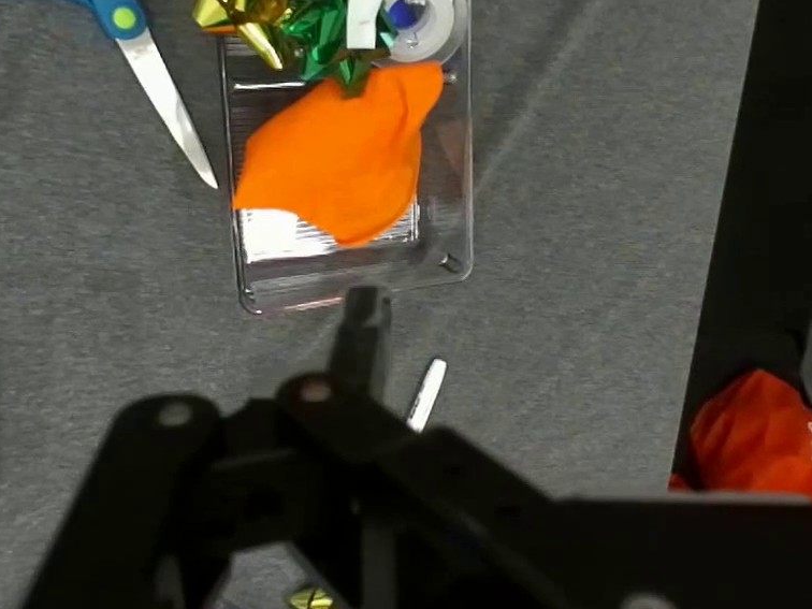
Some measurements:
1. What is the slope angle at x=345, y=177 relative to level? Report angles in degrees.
39°
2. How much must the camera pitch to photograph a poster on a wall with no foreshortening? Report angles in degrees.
63°
